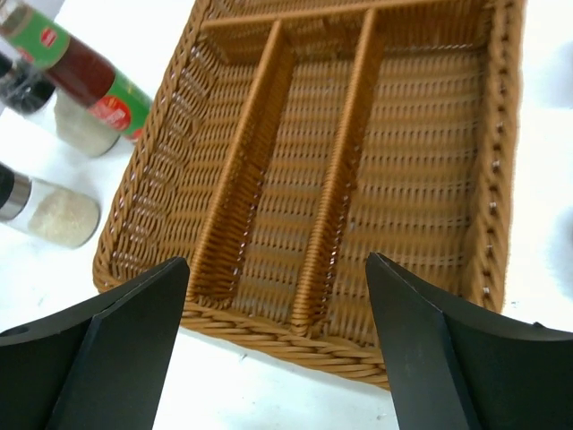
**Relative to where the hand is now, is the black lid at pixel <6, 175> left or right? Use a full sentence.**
Compared with the jaws, the black lid at pixel <6, 175> is off to the left.

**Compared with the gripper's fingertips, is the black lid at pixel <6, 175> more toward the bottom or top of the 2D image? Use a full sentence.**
The black lid at pixel <6, 175> is nearer the top of the 2D image than the gripper's fingertips.

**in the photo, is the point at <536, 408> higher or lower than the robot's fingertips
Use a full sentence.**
The point at <536, 408> is lower in the photo.

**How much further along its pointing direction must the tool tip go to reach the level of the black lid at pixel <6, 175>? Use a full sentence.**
Depth-wise, along the approach, the black lid at pixel <6, 175> lies in front of the fingers by 15.0 centimeters.

